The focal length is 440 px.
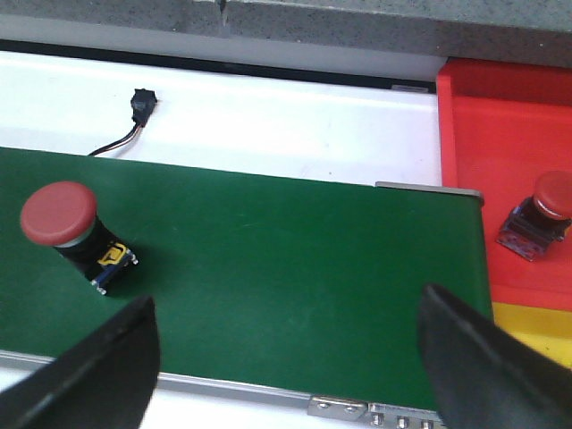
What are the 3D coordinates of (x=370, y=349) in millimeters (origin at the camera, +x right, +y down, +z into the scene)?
(53, 88, 268)

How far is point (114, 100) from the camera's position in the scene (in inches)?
18.34

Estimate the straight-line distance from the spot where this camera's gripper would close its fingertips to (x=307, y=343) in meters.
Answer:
0.162

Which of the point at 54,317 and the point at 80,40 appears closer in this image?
the point at 54,317

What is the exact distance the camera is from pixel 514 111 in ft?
1.490

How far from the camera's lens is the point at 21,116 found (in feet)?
1.488

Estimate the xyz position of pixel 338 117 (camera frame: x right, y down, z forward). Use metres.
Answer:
(0.057, -0.090, 0.454)

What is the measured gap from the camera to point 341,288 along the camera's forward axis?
0.287 meters

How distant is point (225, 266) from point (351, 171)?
0.177m

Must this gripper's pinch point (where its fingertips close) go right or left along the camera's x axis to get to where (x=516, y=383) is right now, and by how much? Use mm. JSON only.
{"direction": "right", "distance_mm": 34}

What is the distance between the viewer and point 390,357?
0.871 feet

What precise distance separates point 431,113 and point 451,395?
0.404 m

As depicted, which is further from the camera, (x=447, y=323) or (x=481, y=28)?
(x=481, y=28)

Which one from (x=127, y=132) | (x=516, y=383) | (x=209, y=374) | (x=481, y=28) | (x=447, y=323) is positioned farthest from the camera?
(x=127, y=132)

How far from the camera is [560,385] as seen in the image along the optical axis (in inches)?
2.67

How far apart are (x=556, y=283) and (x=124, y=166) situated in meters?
0.354

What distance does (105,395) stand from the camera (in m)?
0.082

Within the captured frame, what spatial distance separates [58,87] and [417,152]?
38.2cm

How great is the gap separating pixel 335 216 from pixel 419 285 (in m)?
0.072

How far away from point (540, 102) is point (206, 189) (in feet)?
1.176

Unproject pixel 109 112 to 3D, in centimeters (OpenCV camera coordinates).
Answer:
(-17.9, -9.5, 45.7)

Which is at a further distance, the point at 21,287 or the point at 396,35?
the point at 396,35

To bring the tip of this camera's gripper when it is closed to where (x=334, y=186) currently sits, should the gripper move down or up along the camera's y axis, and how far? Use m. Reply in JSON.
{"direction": "up", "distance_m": 0.045}

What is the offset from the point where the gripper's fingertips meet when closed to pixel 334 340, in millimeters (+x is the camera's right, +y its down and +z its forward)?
(29, 51, 154)

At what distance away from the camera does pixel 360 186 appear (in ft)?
1.071

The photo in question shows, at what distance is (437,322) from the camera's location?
3.93 inches

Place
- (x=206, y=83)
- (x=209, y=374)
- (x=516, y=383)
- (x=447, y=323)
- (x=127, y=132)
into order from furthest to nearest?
(x=206, y=83) > (x=127, y=132) > (x=209, y=374) > (x=447, y=323) > (x=516, y=383)
